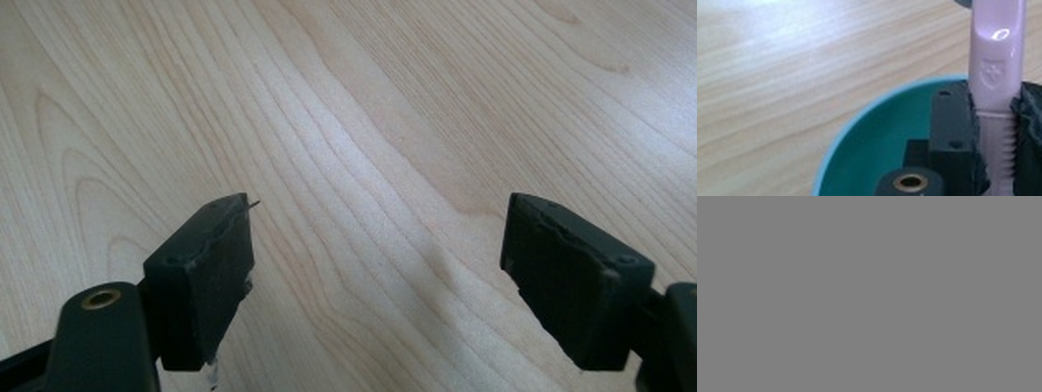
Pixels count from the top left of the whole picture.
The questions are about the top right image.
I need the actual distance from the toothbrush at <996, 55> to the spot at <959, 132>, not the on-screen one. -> 2.2 centimetres
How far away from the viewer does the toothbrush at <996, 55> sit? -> 9.2 centimetres
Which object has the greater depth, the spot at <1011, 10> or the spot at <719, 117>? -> The spot at <719, 117>
